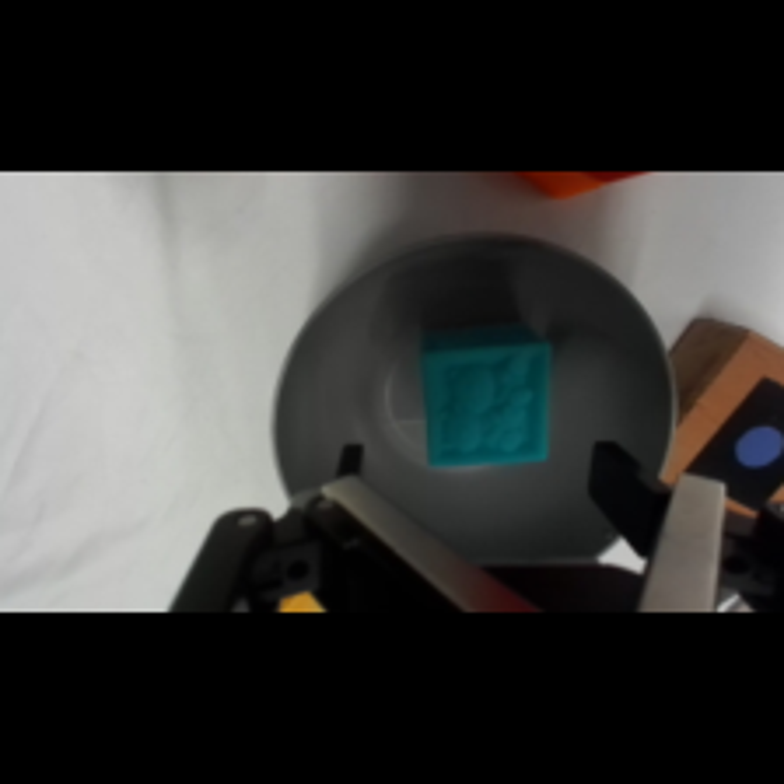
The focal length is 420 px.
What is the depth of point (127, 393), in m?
0.247
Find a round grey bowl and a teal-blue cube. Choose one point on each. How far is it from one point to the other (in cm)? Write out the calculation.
Round grey bowl: at (351, 372), depth ≈ 23.3 cm
Teal-blue cube: at (484, 390), depth ≈ 19.3 cm
Difference in the image plane ≈ 6.5 cm
Depth difference = 23.3 − 19.3 = 4.0 cm
Distance = √(difference in the image plane² + depth difference²) = √(6.5² + 4.0²) = 7.6 cm
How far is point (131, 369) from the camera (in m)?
0.242
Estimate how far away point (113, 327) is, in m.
0.235
